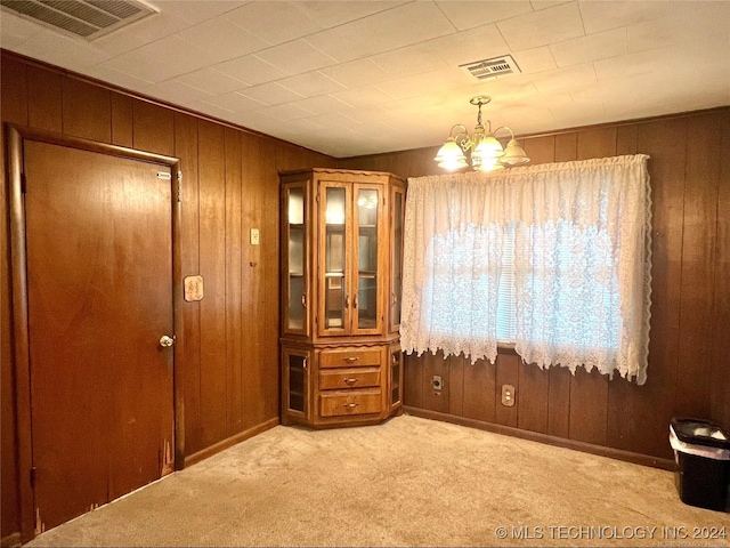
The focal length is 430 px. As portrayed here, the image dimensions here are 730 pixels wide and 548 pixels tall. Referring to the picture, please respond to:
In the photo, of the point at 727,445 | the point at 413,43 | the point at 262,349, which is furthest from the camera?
the point at 262,349

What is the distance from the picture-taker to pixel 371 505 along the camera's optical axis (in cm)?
251

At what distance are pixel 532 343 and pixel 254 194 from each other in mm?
2447

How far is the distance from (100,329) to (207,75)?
5.01ft

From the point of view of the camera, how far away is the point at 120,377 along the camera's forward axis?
8.41ft

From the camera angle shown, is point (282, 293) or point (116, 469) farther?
point (282, 293)

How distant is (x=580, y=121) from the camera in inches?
121

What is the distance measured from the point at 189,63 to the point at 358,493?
8.45ft

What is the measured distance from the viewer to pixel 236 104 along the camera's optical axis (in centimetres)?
280

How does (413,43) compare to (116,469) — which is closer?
(413,43)

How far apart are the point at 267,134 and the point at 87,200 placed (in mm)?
1520

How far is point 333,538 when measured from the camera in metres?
2.21

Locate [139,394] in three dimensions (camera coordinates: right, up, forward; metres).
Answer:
(-1.38, -0.74, 2.67)

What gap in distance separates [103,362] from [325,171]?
2.06m

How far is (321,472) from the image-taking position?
2.90m

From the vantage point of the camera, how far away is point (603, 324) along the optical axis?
9.96 ft

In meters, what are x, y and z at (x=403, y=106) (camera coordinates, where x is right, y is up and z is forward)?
(0.25, 1.08, 2.81)

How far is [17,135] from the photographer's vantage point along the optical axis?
2104 mm

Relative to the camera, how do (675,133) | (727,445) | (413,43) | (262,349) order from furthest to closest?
(262,349)
(675,133)
(727,445)
(413,43)

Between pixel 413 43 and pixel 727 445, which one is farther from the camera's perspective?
pixel 727 445

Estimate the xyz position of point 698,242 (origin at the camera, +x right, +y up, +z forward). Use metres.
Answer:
(2.19, 0.21, 2.85)

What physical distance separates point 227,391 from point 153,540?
117 centimetres

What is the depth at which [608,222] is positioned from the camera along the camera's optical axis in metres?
3.02
